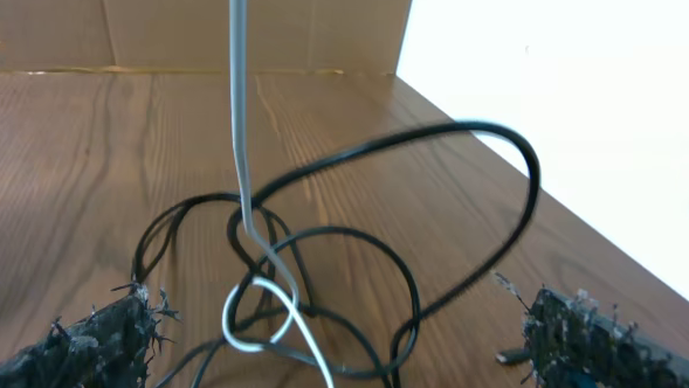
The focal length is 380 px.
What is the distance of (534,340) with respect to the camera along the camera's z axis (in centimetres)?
9.4

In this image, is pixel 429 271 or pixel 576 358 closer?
pixel 576 358

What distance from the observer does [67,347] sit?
0.223 feet

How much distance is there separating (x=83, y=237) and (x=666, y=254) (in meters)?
0.616

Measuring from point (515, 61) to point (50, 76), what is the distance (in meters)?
0.789

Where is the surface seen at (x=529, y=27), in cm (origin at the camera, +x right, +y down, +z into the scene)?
(27.2, -24.6, 56.4)

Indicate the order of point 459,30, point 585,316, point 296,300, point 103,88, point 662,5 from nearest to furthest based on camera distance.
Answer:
point 585,316 < point 296,300 < point 662,5 < point 103,88 < point 459,30

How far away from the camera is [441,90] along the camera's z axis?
0.764 m

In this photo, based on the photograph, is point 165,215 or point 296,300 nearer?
point 296,300

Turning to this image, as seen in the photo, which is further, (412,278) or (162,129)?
(162,129)

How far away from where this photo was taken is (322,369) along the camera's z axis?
0.960ft

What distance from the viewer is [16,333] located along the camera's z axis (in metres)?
0.278

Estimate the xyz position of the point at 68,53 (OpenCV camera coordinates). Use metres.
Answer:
(-0.497, -0.254, 0.656)

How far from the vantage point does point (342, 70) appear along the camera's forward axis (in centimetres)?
86.4

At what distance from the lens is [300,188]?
48.1cm

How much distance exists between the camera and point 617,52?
18.01 inches

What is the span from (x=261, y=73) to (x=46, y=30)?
38.0 cm

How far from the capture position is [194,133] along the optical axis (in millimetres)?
553

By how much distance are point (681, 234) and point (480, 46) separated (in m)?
0.404

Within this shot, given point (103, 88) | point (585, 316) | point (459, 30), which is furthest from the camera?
point (459, 30)

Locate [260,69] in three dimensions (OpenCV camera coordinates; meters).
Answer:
(-0.179, -0.264, 0.794)

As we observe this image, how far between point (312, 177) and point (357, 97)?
12.31 inches

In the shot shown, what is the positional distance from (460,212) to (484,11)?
0.377 m
